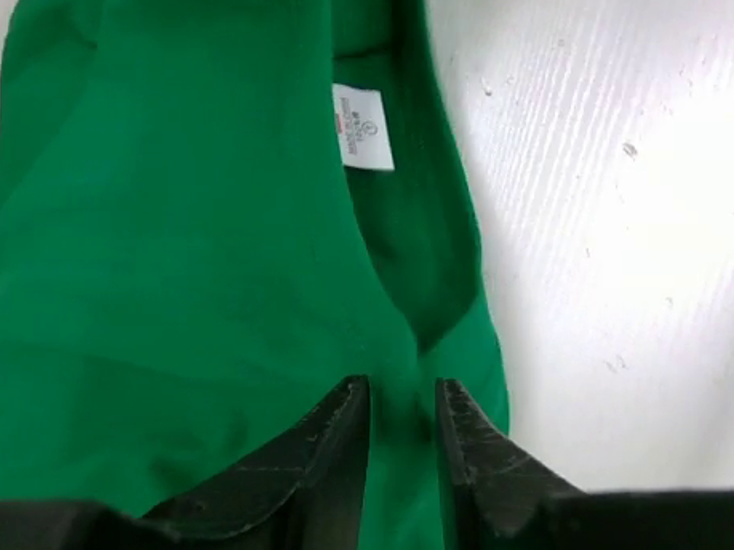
From where the picture was taken, the spot at 39,426 is about 24.0 cm away.
The segment joining the spot at 670,106 and the spot at 26,74 has a length of 25.5 cm.
Seen from the camera, the spot at 670,106 lies at a depth of 23.7 cm.
From the viewpoint of this photo, the spot at 693,90 is 23.6 cm away.
The estimated distance from the spot at 39,426 to the spot at 658,128 is 26.2 cm.
Seen from the camera, the spot at 301,315 lies at a depth of 25.4 cm.
Straight-line distance, the spot at 179,58 to the spot at 301,315: 11.2 cm.
The z-distance from the camera to the spot at 658,128 is 23.9 cm.
